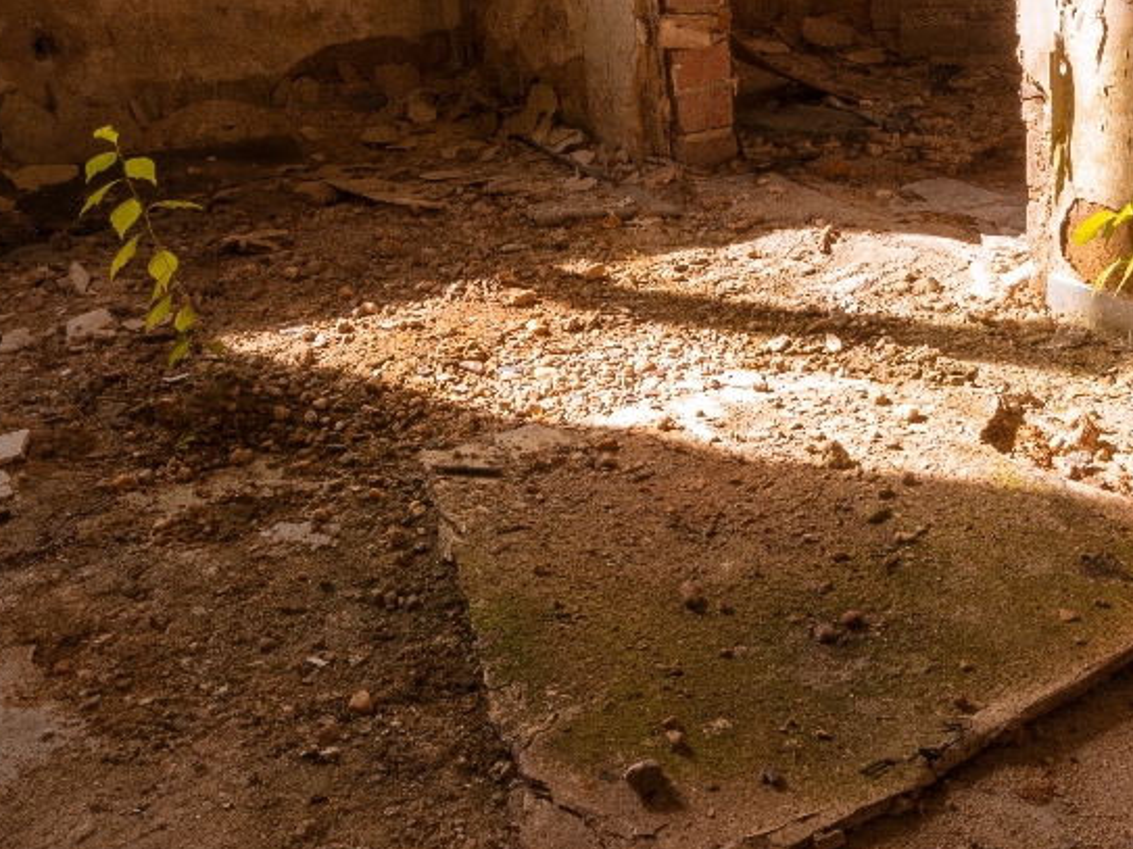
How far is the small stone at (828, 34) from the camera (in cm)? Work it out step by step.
Edges: (801, 33), (856, 33)
Real span ≈ 21.2 cm
Span in the image = 856 - 801 = 55 px
Focal length ≈ 1440 px
Depth = focal length * real span / span in the image = 1440 * 21.2 / 55 = 555.1 cm
